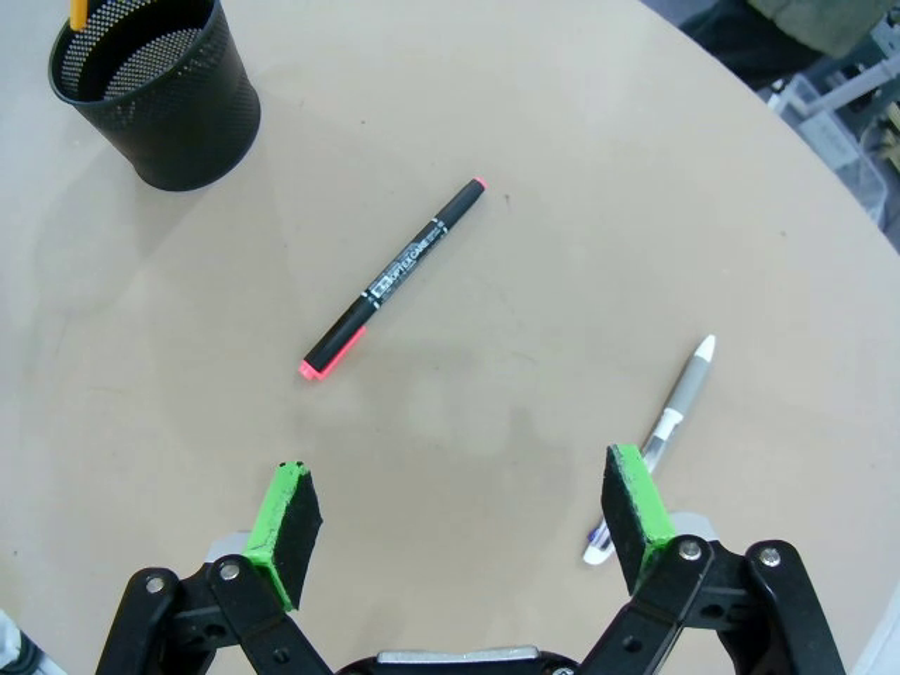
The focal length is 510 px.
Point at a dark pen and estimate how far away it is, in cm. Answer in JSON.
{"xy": [394, 277], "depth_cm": 24.1}
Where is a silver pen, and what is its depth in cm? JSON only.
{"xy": [661, 429], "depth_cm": 25.5}
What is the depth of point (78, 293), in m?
0.226
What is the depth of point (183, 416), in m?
0.230
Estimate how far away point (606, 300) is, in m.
0.265
